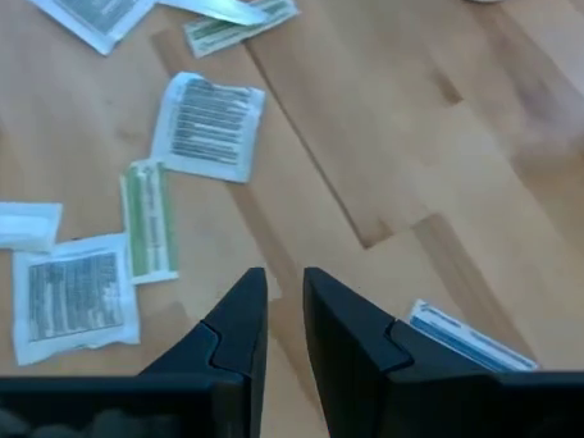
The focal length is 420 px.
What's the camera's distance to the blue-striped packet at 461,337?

19.6 cm

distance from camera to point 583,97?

23.2 cm

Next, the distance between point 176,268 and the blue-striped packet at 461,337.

13.4 cm

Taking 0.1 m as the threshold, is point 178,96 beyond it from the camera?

yep

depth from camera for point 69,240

19.0 cm

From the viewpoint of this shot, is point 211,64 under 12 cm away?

nope

